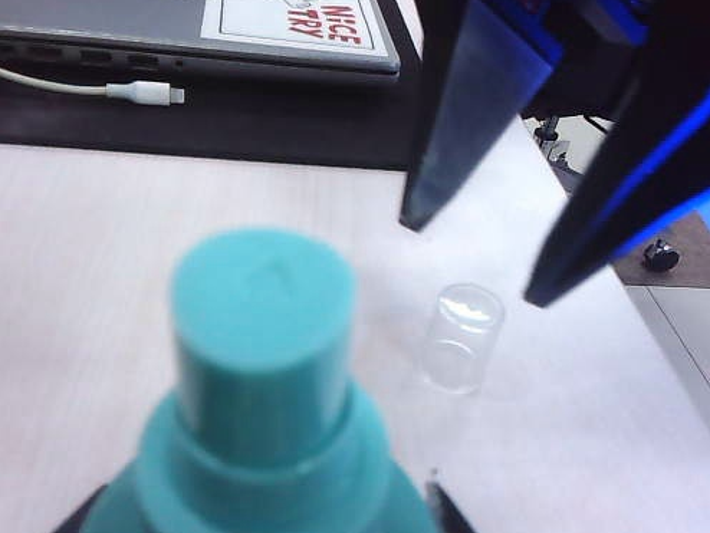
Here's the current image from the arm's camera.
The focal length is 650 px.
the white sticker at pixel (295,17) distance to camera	32.8 cm
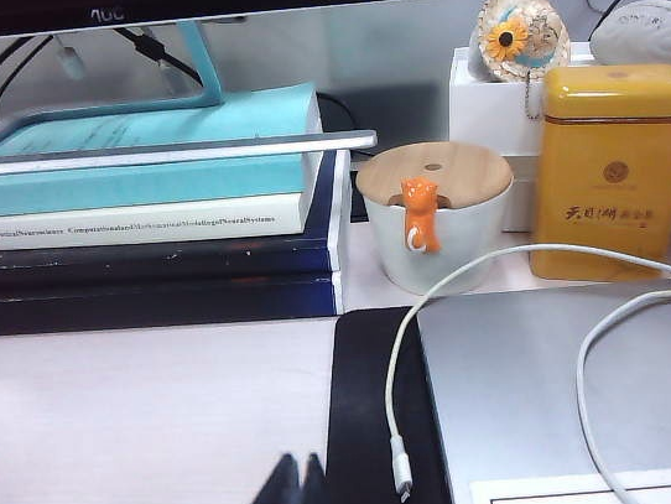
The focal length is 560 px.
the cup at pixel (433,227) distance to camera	34.4 cm
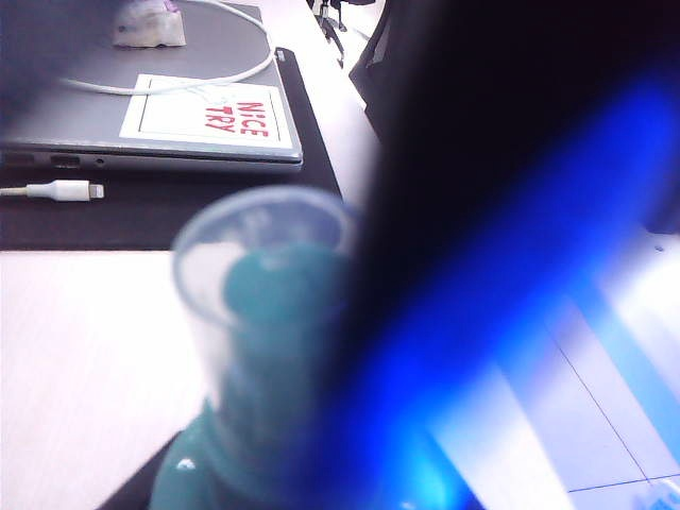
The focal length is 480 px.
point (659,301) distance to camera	25.5 cm
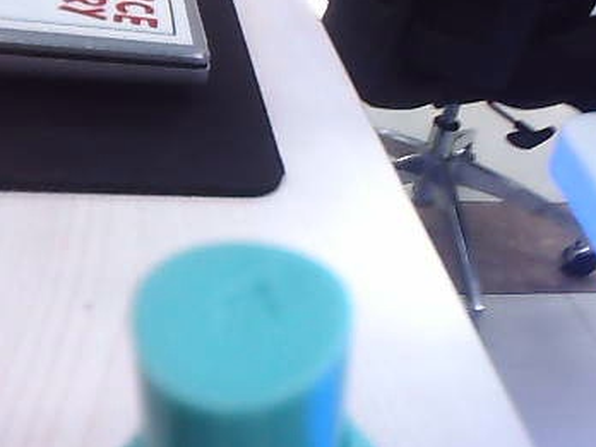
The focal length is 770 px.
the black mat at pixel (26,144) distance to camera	25.9 cm
